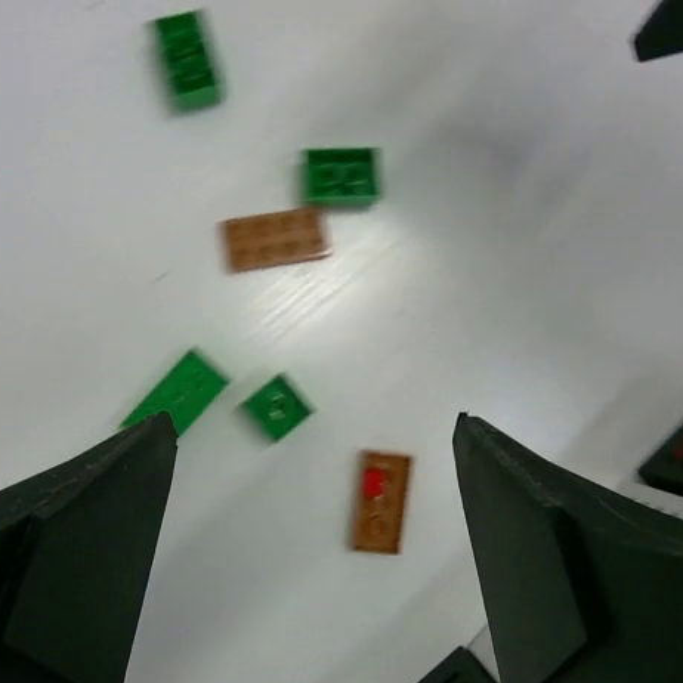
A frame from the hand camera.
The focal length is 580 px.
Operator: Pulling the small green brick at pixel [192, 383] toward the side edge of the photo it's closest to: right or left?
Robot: Left
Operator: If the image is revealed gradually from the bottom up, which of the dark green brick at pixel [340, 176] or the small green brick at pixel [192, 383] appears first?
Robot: The small green brick
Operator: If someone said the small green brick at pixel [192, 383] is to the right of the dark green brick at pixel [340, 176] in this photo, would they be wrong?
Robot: Yes
